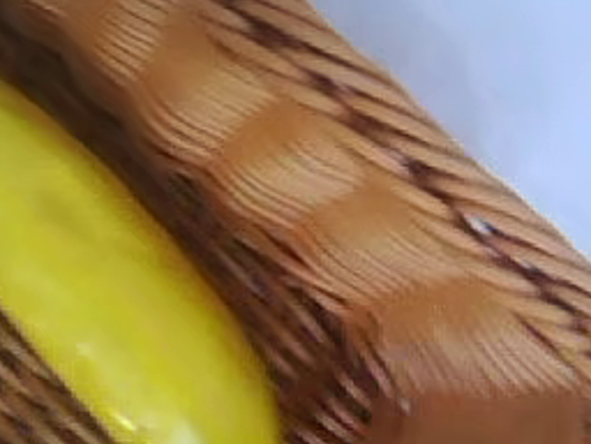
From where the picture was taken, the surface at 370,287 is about 245 mm away.
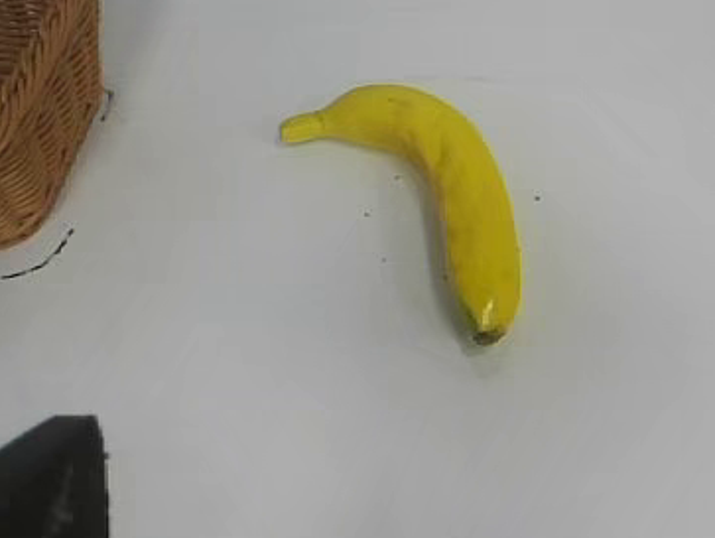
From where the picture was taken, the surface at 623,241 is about 472 mm away.
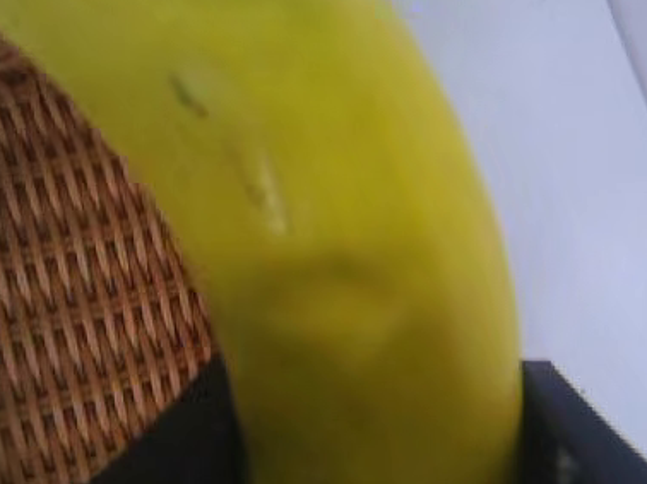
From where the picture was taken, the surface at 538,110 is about 314 mm away.
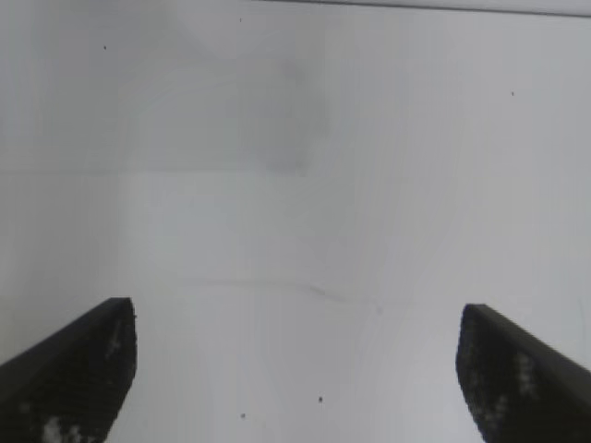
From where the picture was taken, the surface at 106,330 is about 103 mm away.
